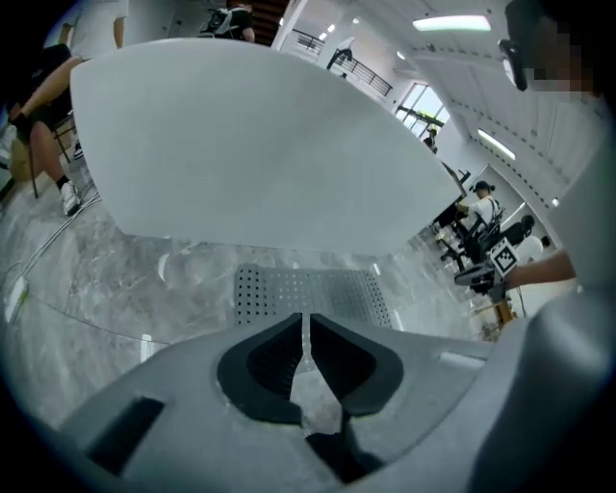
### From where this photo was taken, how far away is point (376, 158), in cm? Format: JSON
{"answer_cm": 33.1}

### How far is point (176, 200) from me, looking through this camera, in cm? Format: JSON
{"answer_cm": 31.5}

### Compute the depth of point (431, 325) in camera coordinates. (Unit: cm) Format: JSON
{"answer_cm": 68.8}

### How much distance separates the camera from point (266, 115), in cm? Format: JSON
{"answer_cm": 21.9}

